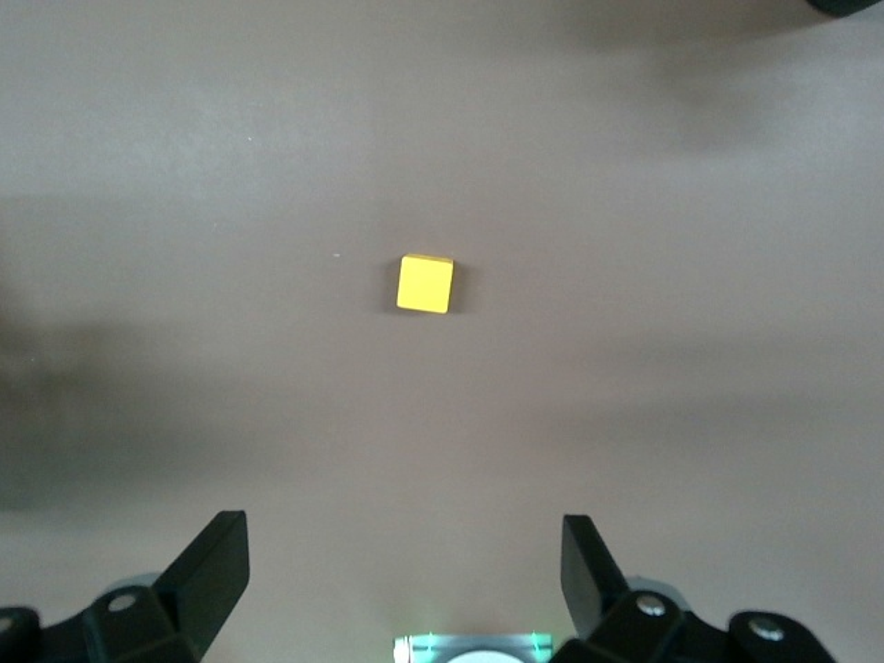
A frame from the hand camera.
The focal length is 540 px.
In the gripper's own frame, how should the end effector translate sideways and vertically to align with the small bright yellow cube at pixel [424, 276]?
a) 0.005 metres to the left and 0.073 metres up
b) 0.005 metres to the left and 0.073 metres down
a)

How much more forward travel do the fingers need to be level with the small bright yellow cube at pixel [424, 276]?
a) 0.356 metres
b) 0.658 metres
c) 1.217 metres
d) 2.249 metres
a)

